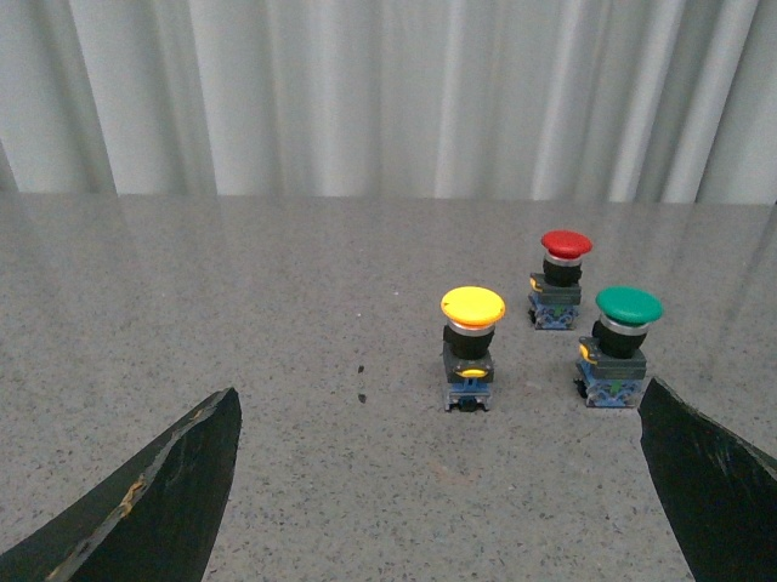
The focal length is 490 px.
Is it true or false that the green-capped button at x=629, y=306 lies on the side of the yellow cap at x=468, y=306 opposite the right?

False

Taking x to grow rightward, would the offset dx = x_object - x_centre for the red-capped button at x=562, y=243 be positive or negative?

Positive

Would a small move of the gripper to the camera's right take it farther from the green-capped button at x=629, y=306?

No

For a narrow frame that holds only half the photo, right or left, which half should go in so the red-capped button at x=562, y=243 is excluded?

Left

